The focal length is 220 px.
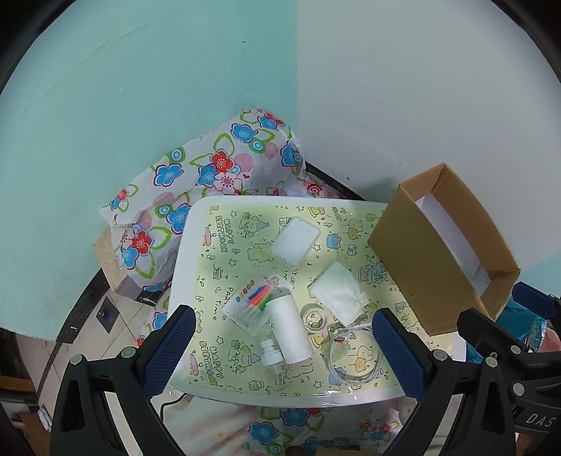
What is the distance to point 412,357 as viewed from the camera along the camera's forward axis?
0.202ft

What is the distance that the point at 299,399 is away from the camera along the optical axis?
26.2cm

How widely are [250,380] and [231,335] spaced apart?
8.4cm

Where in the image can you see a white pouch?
(338, 293)

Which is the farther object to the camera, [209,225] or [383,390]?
[209,225]

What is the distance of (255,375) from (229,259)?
0.212 meters

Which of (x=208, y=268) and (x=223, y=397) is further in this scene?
(x=208, y=268)

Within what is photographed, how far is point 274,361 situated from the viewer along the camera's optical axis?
0.968 ft

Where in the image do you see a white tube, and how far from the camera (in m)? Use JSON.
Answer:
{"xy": [289, 328], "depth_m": 0.293}

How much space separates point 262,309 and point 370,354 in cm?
19.1

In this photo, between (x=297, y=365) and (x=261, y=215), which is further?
(x=261, y=215)

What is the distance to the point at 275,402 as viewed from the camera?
10.54 inches

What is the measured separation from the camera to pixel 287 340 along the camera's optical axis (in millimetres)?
288

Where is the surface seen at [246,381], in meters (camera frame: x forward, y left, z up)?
(0.292, 0.055, -0.238)

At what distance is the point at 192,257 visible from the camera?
39.2cm

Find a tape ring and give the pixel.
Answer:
(315, 317)

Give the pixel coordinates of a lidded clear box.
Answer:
(295, 241)

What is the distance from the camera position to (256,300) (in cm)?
35.4

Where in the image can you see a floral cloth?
[210, 168]

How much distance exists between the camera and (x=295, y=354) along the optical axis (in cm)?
27.9

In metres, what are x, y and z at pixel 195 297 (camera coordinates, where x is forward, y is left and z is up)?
(0.361, 0.154, -0.112)

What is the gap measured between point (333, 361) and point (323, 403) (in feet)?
0.243

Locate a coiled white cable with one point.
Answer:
(354, 361)
